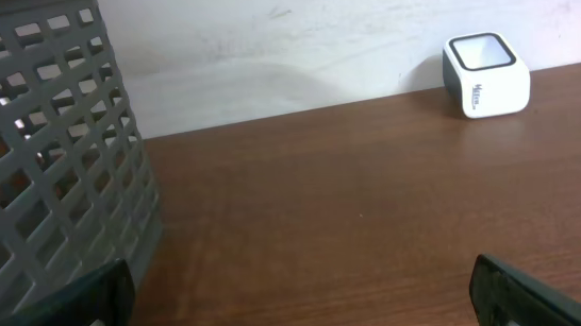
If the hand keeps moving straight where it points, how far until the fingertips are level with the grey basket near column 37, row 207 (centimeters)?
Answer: About 10.9 centimeters.
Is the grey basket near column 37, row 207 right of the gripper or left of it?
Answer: Left.
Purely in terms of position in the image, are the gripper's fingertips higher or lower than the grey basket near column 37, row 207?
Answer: Lower.
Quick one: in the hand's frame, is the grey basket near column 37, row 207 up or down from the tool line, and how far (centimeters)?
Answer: 5.3 centimeters down.
